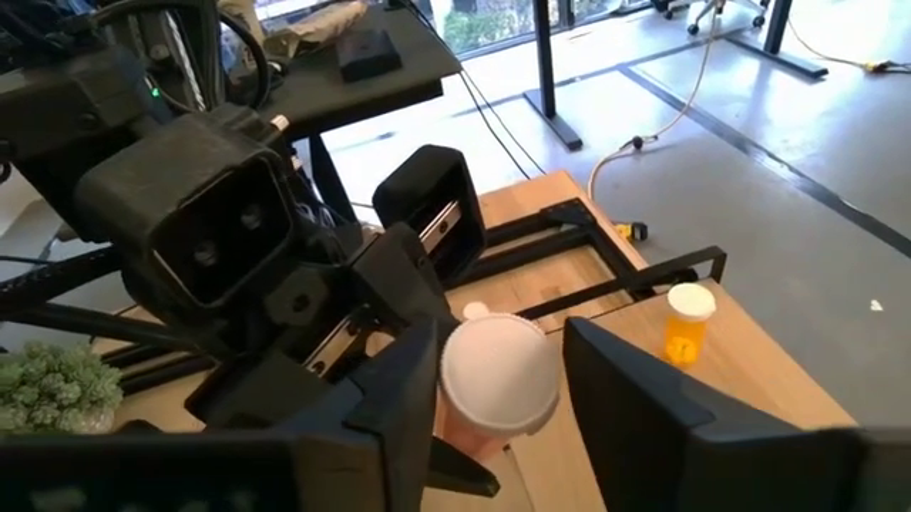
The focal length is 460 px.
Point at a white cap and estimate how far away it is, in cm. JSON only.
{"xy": [691, 299], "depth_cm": 27.9}
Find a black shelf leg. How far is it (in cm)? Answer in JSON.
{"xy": [543, 97], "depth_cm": 252.8}
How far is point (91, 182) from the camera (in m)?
0.13
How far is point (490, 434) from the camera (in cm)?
9.3
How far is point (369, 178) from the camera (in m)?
2.46
